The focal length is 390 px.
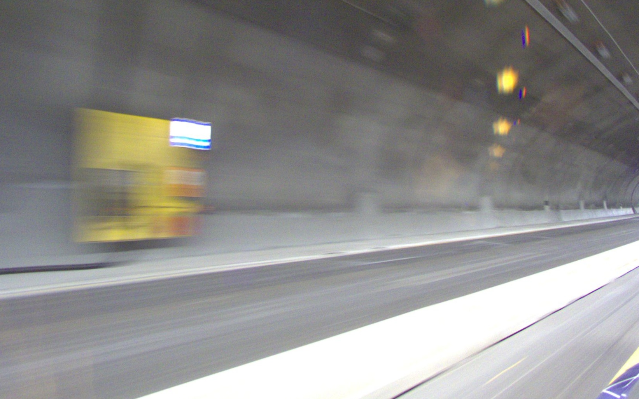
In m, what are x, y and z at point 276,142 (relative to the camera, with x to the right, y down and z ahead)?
(-1.26, -1.61, 11.20)

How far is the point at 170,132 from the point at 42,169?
2.57 m

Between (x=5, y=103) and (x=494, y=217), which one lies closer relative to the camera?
(x=5, y=103)

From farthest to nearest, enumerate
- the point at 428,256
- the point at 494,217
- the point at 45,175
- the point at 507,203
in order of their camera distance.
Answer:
the point at 507,203 > the point at 494,217 > the point at 428,256 > the point at 45,175

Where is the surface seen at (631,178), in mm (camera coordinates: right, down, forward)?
(37660, -2430, 48231)

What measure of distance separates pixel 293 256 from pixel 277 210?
1950 mm

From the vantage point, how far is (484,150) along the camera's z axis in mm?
19493

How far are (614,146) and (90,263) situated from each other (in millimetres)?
38252

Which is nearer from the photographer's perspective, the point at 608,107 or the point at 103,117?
the point at 103,117

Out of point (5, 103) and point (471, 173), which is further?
point (471, 173)

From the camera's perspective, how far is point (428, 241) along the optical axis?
46.5 feet

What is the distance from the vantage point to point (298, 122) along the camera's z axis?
1147cm

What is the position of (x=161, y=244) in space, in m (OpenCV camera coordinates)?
(-3.72, 1.03, 8.90)

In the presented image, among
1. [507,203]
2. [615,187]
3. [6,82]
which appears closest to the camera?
[6,82]

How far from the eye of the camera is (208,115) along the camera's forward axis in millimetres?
9577

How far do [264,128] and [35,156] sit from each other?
17.7ft

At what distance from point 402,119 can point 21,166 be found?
11.6 m

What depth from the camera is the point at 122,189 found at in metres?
7.70

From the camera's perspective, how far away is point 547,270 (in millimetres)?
8718

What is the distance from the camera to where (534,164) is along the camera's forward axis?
2457cm

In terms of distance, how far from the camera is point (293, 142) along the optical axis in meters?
11.6

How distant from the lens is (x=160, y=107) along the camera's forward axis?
28.9 feet

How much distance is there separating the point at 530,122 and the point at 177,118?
1848cm
